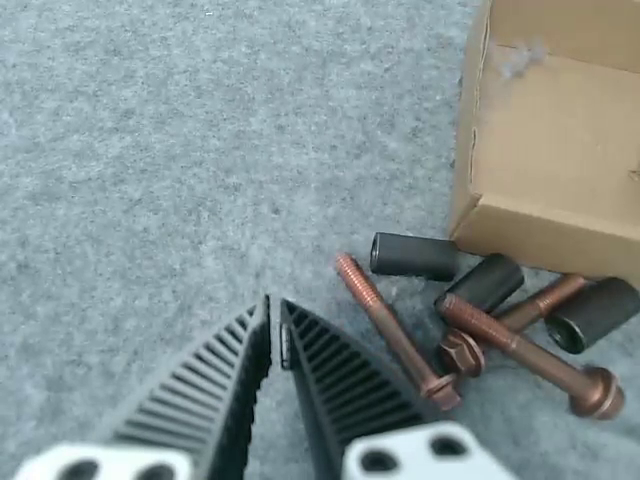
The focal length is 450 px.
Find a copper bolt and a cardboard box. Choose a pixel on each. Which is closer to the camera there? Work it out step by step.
Copper bolt: pixel (434, 387), depth ≈ 15.7 cm
Cardboard box: pixel (547, 185), depth ≈ 21.1 cm
Compare the depths: 15.7 < 21.1
Closer: copper bolt
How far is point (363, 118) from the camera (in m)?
0.229
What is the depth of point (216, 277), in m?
0.187
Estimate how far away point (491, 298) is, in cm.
17.0
